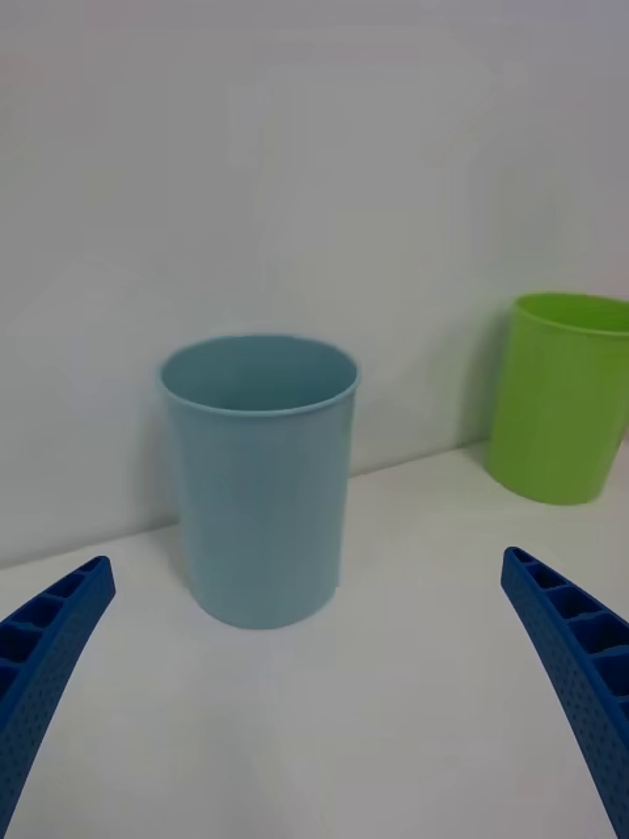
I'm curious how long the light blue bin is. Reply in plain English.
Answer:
I make the light blue bin about 26.2 cm.
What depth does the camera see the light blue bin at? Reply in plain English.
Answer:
Depth: 36.2 cm.
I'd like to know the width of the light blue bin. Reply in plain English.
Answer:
Just about 13.7 cm.
